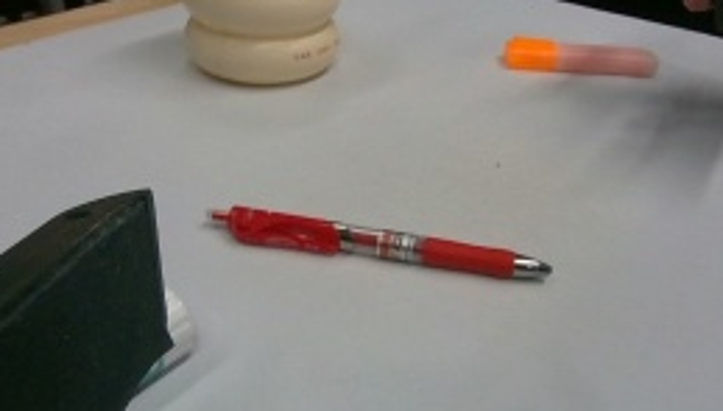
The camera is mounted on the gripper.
How far back from pixel (247,398) is pixel (191,113) along the optical axis (cm)? Leave out the unit. -> 16.1
Which one is more in the foreground, pixel (671,121) or pixel (171,146)? -> pixel (171,146)
From the camera, how far is pixel (322,376) (cm)? Leave out the unit. -> 21.1
Which one is deeper in the image, pixel (171,104) or pixel (29,152)? -> pixel (171,104)
Report the point-to-point distance between pixel (29,152) and pixel (322,376). Answer in cm. Leave out the unit. -> 21.0
